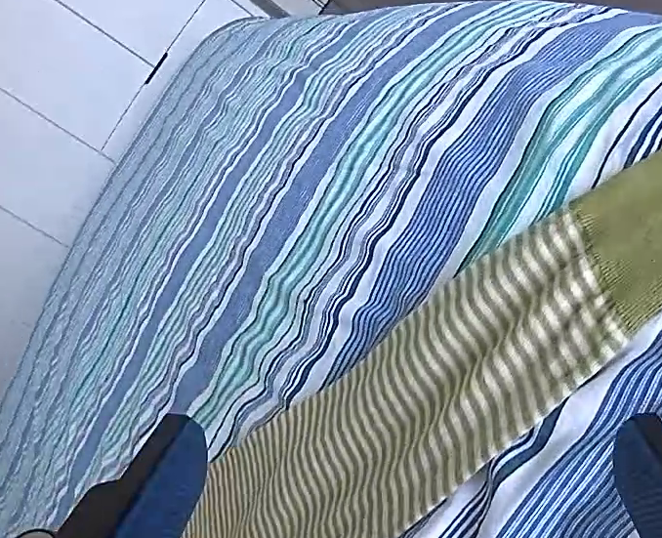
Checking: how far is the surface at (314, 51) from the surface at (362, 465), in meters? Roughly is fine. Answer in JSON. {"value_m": 0.61}
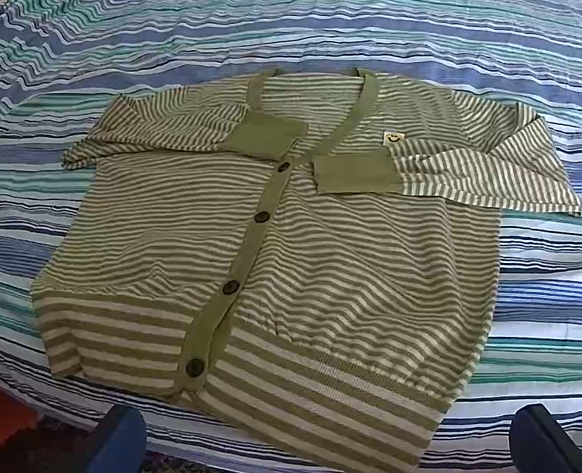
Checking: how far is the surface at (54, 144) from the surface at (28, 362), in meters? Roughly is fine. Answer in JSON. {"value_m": 0.39}
